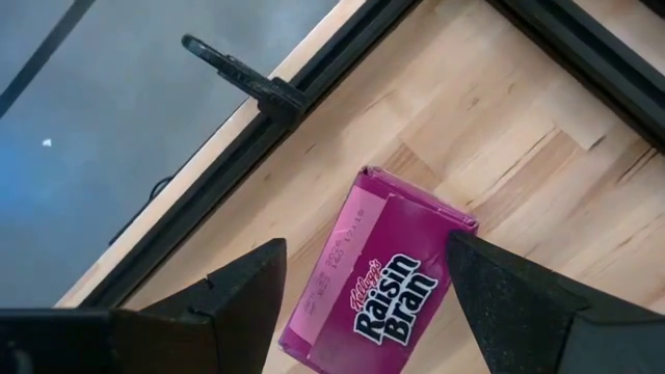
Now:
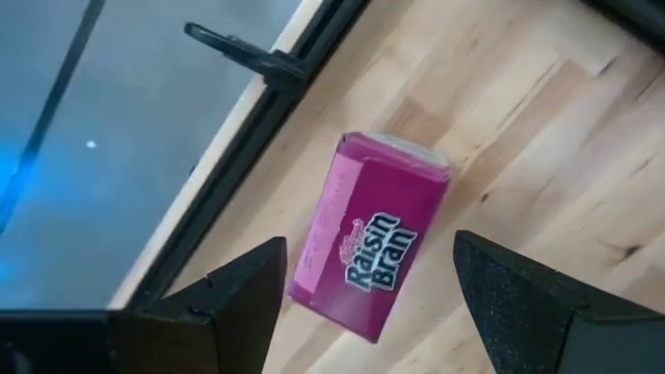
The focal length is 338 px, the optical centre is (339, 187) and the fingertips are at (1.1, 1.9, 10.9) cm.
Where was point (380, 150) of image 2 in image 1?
[405, 188]
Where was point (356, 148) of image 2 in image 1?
[379, 183]
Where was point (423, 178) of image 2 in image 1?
[449, 222]
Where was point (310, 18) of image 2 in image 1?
[316, 50]
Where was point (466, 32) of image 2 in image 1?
[467, 90]
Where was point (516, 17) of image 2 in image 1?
[517, 83]
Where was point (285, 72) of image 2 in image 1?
[283, 100]
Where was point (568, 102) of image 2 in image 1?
[560, 171]
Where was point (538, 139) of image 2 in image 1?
[528, 204]
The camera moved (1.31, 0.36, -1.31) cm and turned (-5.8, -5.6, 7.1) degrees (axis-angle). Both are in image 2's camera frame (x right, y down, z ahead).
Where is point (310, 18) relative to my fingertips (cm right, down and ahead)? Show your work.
In image 1: (316, 50)
Lens distortion: small
Corrected for the turn = (316, 50) rotated by (5.8, 5.6, -7.1) degrees = (329, 11)
Disparity in x = 329 - 310 = 19 px
Pixels from centre = 329 - 339 = -10 px
Depth = (focal length * move right - pixels from centre * move ahead) / disparity = (338 * 1.31 - (-10) * (-1.31)) / 19 = (442.78 - 13.1) / 19 = 429.68 / 19 = 22.6 cm
Right of the camera = (x - centre x) * depth / focal length = (310 - 339) * 22.6 / 338 = -1.9 cm
Down from the camera = (y - centre y) * depth / focal length = (18 - 187) * 22.6 / 338 = -11.3 cm
From the fingertips = (right, down, depth) - fingertips = (-1.9, -11.3, 22.6) - (1.1, 1.9, 10.9) = (-3.0, -13.2, 11.7) cm
Between the fingers? no
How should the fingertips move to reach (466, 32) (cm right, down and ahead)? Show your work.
In image 1: (467, 90)
Lens distortion: small
Corrected for the turn = (467, 90) rotated by (5.8, 5.6, -7.1) degrees = (496, 28)
Disparity in x = 496 - 466 = 30 px
Pixels from centre = 496 - 339 = 157 px
Depth = (focal length * move right - pixels from centre * move ahead) / disparity = (338 * 1.31 - 157 * (-1.31)) / 30 = (442.78 - (-205.67)) / 30 = 648.45 / 30 = 21.6 cm
Right of the camera = (x - centre x) * depth / focal length = (466 - 339) * 21.6 / 338 = 8.1 cm
Down from the camera = (y - centre y) * depth / focal length = (32 - 187) * 21.6 / 338 = -9.9 cm
From the fingertips = (right, down, depth) - fingertips = (8.1, -9.9, 21.6) - (1.1, 1.9, 10.9) = (7.0, -11.8, 10.7) cm
Between the fingers? no
